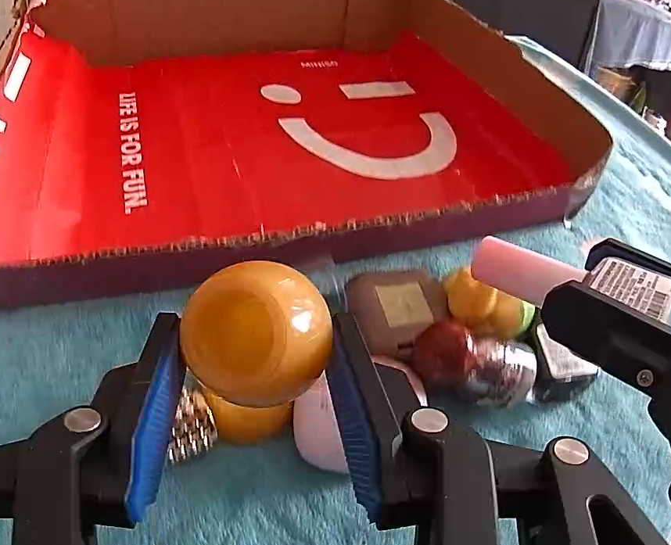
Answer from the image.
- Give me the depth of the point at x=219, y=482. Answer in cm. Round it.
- 16 centimetres
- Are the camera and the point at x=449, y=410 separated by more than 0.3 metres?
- no
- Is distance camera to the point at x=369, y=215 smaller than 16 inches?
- yes
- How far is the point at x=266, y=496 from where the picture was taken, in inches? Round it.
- 6 inches
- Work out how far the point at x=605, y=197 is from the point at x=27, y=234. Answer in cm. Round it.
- 39 centimetres
